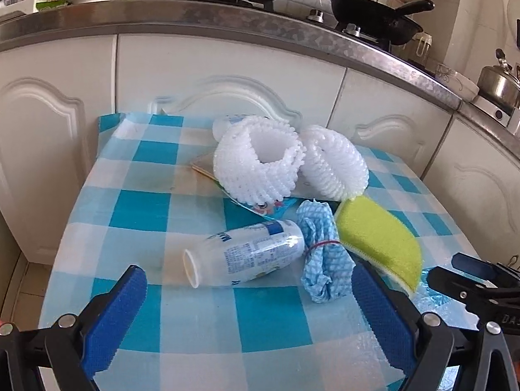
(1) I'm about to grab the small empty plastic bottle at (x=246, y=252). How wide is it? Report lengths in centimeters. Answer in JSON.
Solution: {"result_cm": 4.0}
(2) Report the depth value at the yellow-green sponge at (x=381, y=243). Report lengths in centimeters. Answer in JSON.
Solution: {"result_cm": 24.1}
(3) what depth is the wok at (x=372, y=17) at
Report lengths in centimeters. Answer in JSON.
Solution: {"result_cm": 49.9}
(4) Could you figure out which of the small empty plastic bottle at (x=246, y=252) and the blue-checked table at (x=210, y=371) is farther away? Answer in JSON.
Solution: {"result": "small empty plastic bottle"}
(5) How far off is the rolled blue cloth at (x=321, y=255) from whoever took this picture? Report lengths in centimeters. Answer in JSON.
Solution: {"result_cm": 20.3}
